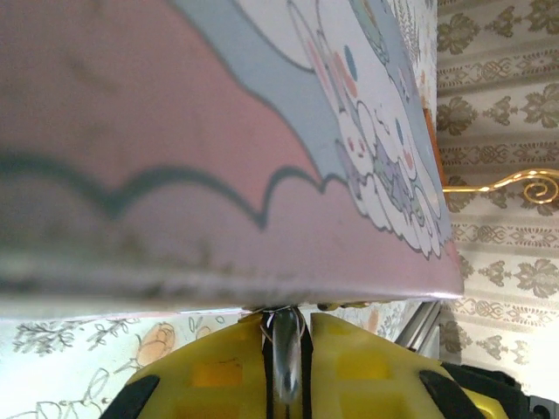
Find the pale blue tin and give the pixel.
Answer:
(262, 131)

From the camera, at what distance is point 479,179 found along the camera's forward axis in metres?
0.60

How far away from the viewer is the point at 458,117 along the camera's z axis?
0.60 m

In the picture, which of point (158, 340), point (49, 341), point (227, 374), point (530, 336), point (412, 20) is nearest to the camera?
point (227, 374)

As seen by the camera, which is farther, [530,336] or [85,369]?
[530,336]

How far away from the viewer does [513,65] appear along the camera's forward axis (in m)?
0.55

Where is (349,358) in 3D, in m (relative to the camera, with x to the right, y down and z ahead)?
(0.014, 0.031, 0.071)

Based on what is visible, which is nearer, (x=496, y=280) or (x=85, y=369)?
(x=85, y=369)

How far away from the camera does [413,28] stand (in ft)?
1.45

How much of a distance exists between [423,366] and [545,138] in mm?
635

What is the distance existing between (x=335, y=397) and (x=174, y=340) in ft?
0.37

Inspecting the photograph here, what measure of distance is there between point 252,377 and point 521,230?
25.54 inches

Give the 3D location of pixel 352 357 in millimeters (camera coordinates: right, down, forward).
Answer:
(15, 31, 71)

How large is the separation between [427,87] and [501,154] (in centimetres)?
18.7

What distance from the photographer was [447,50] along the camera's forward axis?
1.972 feet

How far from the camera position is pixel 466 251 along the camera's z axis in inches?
24.48

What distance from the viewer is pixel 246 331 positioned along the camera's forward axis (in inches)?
3.21

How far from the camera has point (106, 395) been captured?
125 mm
